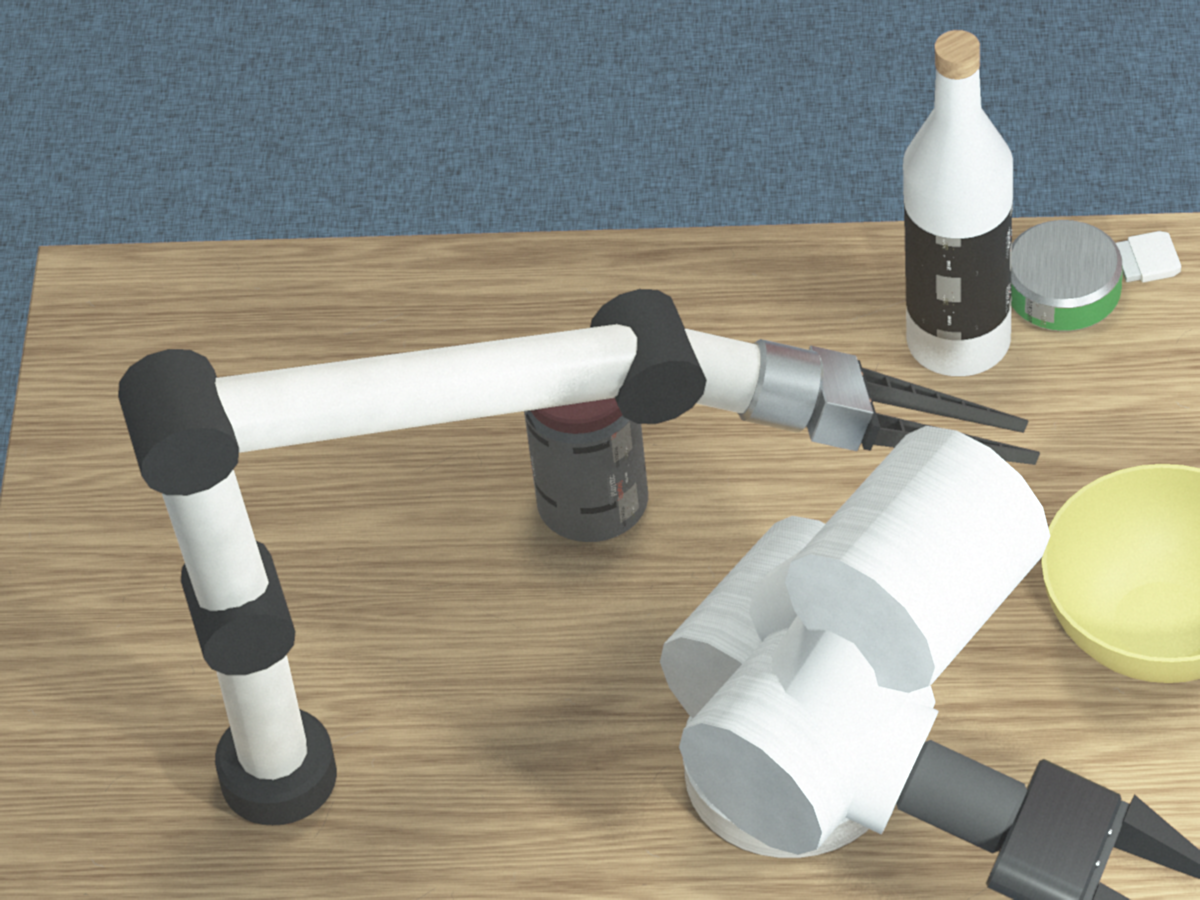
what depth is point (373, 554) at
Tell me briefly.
9.3 ft.
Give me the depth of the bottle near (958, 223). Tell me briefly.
The depth is 9.0 ft.
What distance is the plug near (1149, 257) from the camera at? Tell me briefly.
Looks like 9.6 ft.
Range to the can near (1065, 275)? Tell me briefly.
Roughly 9.5 ft from the viewpoint.
